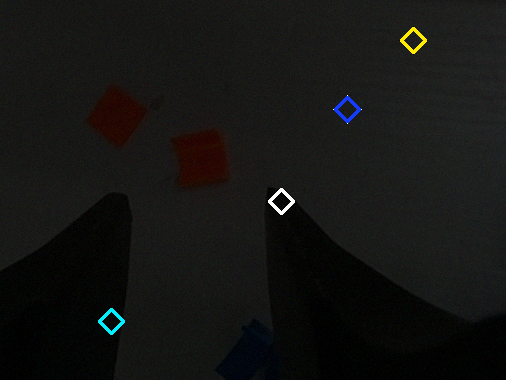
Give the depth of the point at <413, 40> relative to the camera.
~19.7 cm
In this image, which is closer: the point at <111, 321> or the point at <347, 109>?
The point at <111, 321>
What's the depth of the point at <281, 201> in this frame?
~13.6 cm
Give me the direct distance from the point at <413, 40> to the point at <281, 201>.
~9.0 cm
